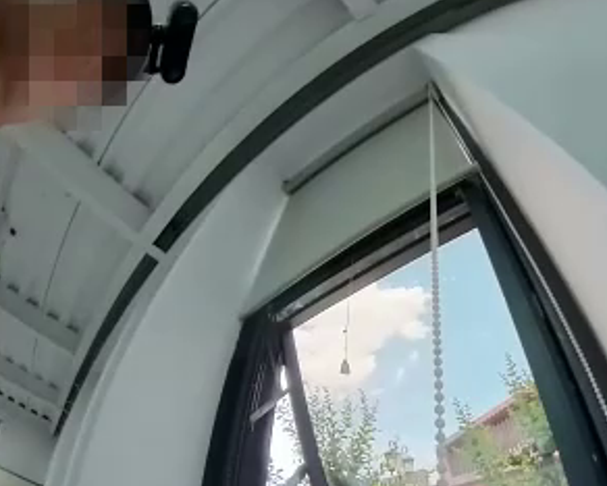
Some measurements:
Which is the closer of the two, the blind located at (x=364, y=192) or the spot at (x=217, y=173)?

the blind located at (x=364, y=192)

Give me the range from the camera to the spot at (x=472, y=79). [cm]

about 29.2 cm

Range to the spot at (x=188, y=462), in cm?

about 58.8 cm

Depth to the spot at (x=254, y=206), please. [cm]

about 125.9 cm

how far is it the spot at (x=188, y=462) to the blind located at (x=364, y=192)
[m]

about 0.783 m

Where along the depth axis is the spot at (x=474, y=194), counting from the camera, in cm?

about 59.7 cm

